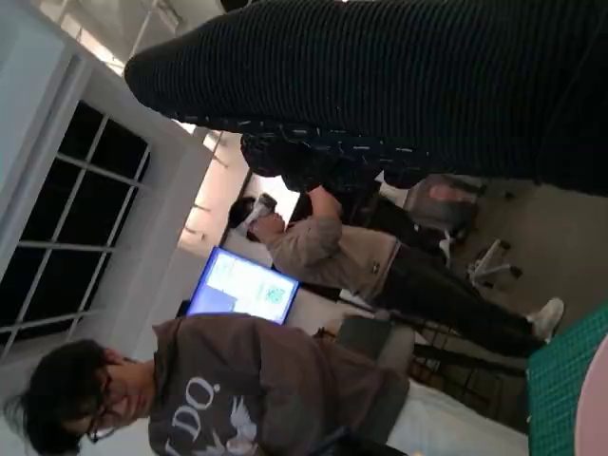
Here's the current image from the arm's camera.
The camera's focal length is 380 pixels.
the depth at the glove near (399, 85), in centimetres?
It's 6.4 centimetres away.
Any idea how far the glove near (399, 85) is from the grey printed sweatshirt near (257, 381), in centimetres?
Looks like 79.1 centimetres.
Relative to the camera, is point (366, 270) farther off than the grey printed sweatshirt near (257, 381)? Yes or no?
yes
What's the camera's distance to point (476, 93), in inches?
Looks like 2.4 inches.
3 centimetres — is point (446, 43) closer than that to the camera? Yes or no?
no
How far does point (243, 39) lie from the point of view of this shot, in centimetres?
Maybe 7.5 centimetres.
